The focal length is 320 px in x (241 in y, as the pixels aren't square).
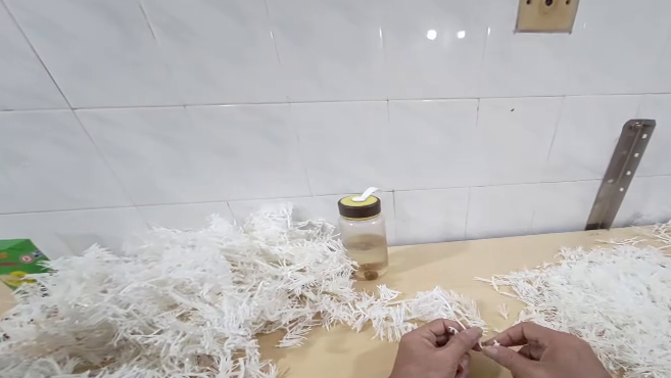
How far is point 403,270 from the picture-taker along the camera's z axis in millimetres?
556

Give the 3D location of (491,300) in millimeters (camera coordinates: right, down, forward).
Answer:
(236, 223, 431)

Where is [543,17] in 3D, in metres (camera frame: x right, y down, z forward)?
(0.295, -0.320, 0.475)

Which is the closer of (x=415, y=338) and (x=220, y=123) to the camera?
(x=415, y=338)

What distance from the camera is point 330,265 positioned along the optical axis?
0.485m

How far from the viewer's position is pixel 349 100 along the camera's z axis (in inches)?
21.58

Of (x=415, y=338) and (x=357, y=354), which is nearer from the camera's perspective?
(x=415, y=338)

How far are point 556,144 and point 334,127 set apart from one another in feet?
1.326

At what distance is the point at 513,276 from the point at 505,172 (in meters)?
0.265

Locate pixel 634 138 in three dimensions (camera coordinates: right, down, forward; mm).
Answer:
(546, -131, 532)

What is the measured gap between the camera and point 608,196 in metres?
0.587

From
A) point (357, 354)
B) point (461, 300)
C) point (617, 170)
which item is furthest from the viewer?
point (617, 170)

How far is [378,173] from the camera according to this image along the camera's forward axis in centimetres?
60.6

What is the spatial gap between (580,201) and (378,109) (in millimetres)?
484

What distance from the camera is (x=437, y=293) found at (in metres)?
0.381

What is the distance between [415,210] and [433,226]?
2.53 inches

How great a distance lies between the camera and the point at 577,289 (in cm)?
38.1

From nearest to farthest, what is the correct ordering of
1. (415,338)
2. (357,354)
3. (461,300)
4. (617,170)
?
(415,338)
(357,354)
(461,300)
(617,170)

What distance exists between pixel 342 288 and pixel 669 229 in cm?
72.3

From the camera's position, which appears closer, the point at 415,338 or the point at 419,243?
the point at 415,338

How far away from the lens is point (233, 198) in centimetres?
64.5

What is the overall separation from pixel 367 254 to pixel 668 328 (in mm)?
441

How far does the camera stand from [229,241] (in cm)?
47.2
